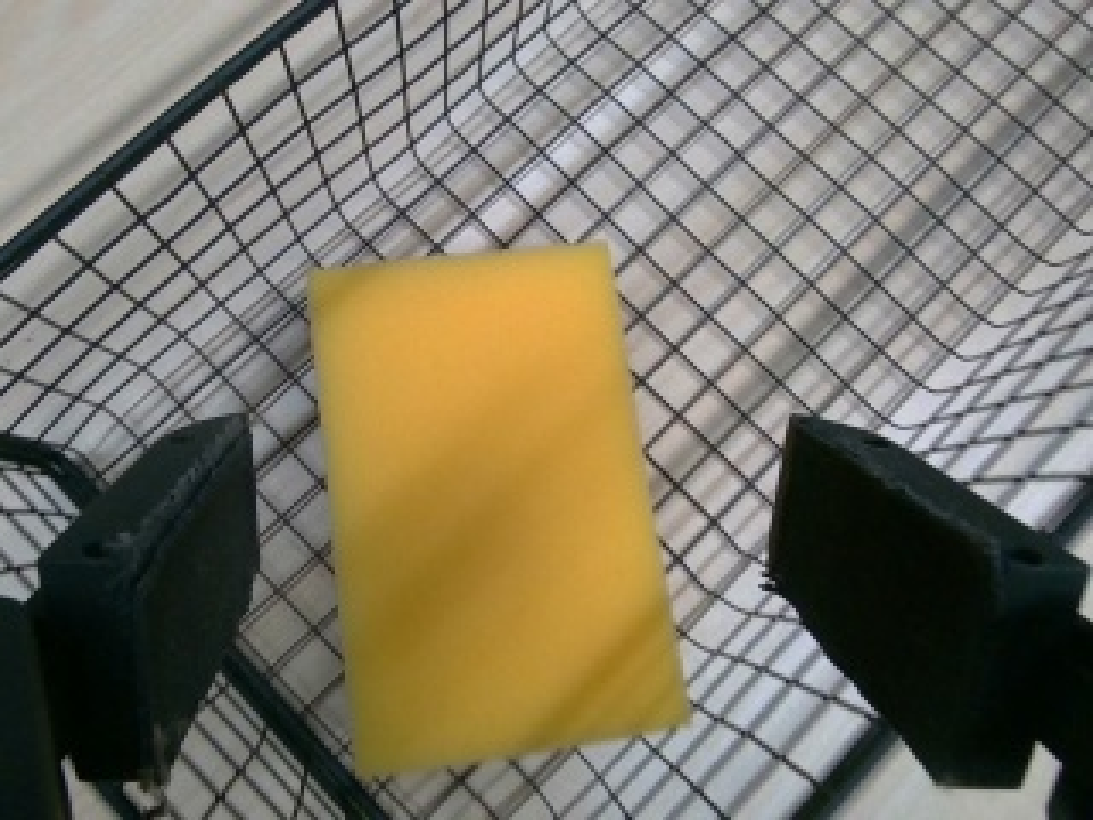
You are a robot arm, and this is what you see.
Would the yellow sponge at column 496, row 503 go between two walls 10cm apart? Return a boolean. True
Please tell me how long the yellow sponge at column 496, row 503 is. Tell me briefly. My estimate is 10.4cm.
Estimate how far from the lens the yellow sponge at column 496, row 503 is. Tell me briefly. 15.5cm or so.
